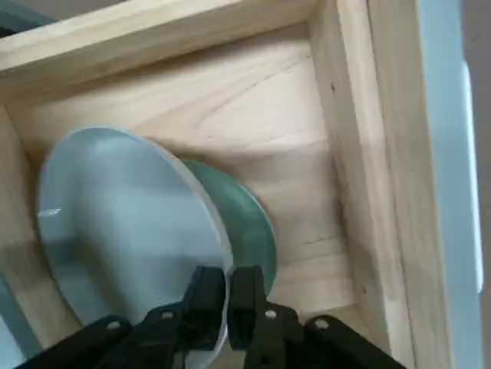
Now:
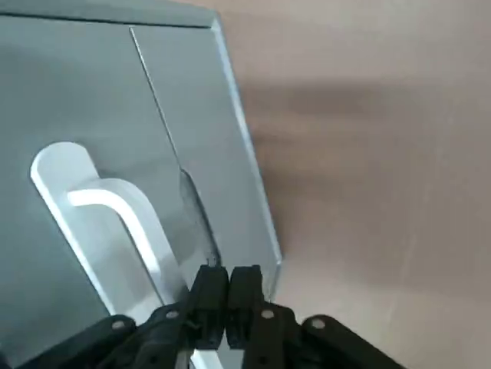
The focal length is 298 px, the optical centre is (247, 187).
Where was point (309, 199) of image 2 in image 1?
hidden
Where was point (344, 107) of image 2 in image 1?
hidden
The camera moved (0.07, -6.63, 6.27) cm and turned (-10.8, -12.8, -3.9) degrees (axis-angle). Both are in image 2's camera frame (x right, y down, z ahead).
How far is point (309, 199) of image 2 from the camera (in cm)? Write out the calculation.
Match in image 1: hidden, so can't triangulate
Estimated depth: about 39.3 cm
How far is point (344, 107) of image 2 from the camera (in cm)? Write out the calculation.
Match in image 1: hidden, so can't triangulate
Estimated depth: about 33.1 cm
